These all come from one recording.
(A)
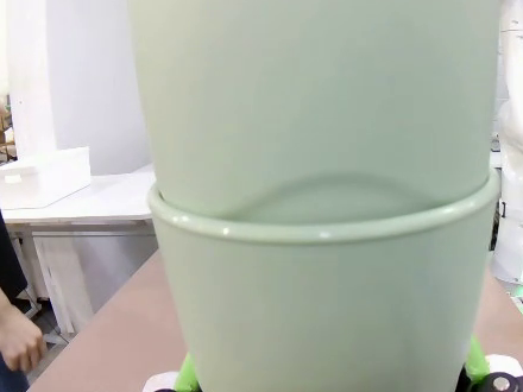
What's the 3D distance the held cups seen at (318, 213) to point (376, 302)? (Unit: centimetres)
2
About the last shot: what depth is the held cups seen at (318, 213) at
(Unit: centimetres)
7
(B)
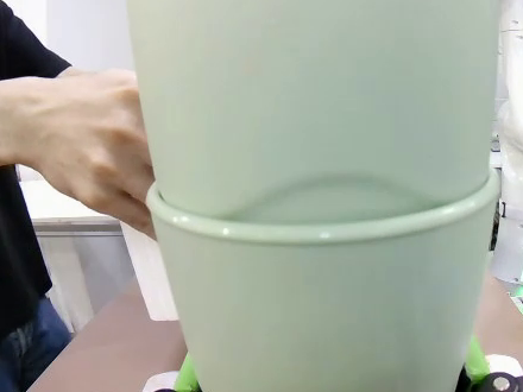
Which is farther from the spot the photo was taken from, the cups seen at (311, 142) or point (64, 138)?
point (64, 138)
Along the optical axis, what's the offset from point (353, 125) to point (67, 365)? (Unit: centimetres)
41
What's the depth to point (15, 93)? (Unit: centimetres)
26
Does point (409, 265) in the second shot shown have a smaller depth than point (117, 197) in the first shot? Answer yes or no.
Yes
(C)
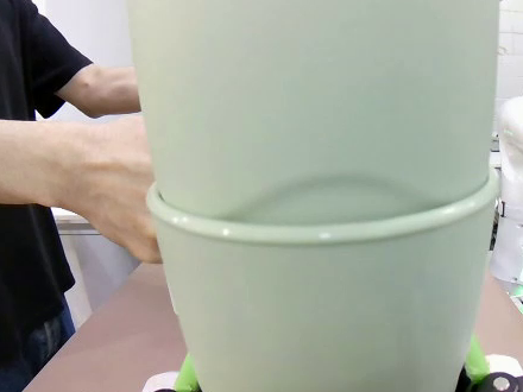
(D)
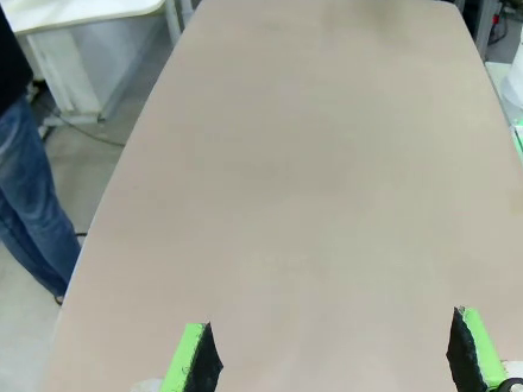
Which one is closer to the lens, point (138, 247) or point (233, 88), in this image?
point (138, 247)
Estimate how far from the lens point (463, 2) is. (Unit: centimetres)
210
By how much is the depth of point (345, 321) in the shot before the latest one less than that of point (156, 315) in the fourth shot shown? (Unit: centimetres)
40
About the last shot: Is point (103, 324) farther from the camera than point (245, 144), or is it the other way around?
point (245, 144)
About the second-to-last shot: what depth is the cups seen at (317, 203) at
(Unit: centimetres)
6
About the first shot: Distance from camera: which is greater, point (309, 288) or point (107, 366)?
point (107, 366)
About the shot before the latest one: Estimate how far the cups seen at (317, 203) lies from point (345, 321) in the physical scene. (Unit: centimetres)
2
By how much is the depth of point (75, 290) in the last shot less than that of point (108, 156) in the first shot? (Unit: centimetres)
181
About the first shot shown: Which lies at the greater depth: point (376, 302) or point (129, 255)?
point (129, 255)
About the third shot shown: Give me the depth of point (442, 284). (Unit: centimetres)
7
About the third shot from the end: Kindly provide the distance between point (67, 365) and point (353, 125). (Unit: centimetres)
53
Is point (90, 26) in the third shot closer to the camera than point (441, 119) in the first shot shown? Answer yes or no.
No
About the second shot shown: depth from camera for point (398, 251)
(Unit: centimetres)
7
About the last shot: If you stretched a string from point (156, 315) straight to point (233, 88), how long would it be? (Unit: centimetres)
41
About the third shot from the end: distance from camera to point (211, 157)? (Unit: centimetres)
7
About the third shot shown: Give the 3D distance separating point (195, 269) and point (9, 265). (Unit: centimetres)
63
